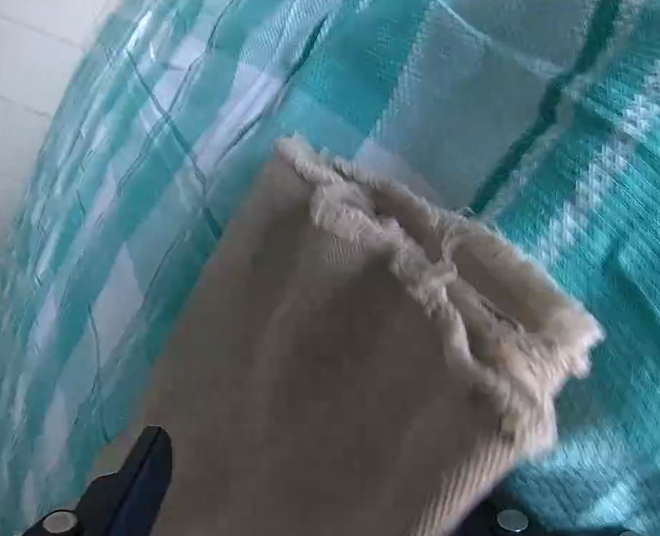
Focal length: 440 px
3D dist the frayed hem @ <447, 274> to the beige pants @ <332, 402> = 41mm.
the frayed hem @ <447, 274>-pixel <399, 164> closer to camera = The frayed hem @ <447, 274>.
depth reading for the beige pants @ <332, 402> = 103mm.
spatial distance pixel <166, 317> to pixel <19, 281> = 807mm.
